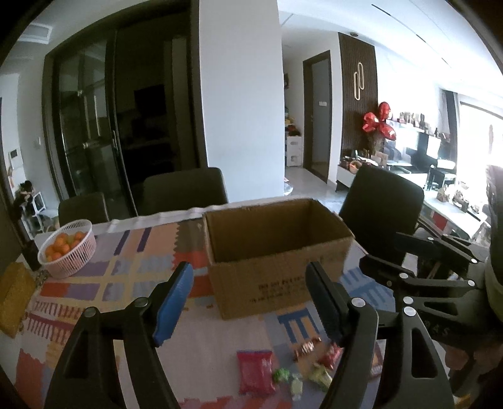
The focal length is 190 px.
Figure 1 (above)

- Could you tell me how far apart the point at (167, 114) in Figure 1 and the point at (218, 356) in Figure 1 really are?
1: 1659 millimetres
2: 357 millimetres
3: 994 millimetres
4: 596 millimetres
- 1
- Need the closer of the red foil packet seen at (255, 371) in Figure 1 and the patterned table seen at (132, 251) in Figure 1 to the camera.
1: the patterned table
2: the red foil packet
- 2
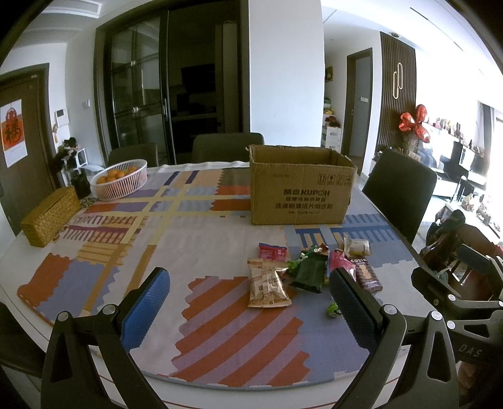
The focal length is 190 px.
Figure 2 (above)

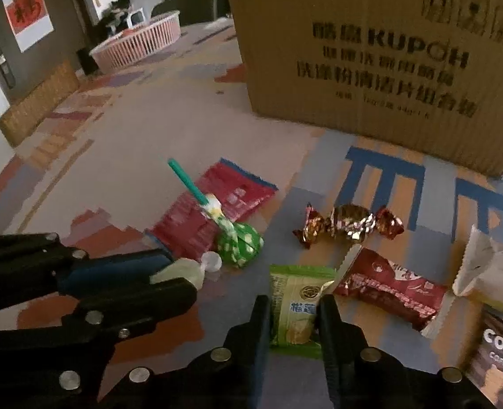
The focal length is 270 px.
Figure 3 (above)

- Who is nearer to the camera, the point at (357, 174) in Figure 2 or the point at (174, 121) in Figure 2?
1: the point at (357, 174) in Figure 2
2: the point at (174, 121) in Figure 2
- 2
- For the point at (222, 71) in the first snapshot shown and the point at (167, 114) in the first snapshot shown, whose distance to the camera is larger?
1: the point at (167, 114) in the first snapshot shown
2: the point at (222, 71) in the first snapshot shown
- 1
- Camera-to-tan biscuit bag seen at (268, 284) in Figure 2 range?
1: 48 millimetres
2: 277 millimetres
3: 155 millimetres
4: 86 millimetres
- 2
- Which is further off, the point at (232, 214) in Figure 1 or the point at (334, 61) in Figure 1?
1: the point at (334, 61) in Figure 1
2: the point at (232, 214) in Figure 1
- 1
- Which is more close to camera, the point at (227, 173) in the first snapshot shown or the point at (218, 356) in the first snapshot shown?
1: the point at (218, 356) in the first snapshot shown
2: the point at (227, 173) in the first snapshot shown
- 1
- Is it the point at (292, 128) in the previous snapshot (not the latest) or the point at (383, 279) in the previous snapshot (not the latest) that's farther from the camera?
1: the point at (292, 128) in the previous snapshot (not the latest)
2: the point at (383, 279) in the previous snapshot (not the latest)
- 1
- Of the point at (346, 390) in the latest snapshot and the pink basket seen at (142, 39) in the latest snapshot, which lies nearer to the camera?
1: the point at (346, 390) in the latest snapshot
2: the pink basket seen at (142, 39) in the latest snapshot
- 1
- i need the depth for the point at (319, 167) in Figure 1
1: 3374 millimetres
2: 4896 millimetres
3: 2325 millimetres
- 1
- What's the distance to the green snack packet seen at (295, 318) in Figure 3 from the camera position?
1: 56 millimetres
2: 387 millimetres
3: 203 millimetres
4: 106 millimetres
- 4
